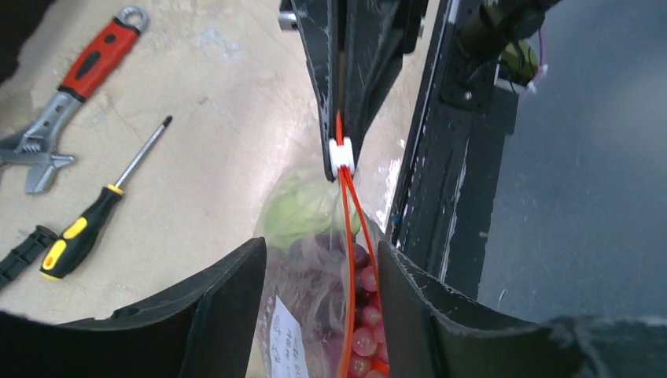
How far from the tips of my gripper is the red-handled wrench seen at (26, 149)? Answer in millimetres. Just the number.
381

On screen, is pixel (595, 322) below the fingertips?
yes

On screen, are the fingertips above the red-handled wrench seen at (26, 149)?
no

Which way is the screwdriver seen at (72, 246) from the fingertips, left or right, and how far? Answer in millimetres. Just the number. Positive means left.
250

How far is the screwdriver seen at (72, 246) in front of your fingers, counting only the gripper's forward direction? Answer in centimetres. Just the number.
10

